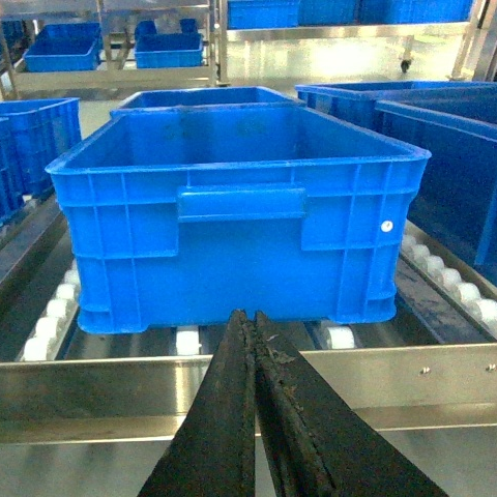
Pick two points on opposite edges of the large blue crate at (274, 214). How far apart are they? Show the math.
Real size ~ 28.7 cm
Opposite edges: (70, 223), (407, 209)
Apparent size = sqrt((407 - 70)**2 + (223 - 209)**2) = 337 px
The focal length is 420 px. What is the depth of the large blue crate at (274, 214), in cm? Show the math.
Distance from the camera = focal length * real size / apparent size = 420 * 28.7 / 337 = 35.8 cm
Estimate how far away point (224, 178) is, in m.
0.329
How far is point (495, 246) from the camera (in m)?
0.469
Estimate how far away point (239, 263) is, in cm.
36.8
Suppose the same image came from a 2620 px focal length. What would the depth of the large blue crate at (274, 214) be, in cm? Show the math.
Distance from the camera = focal length * real size / apparent size = 2620 * 28.7 / 337 = 223.1 cm
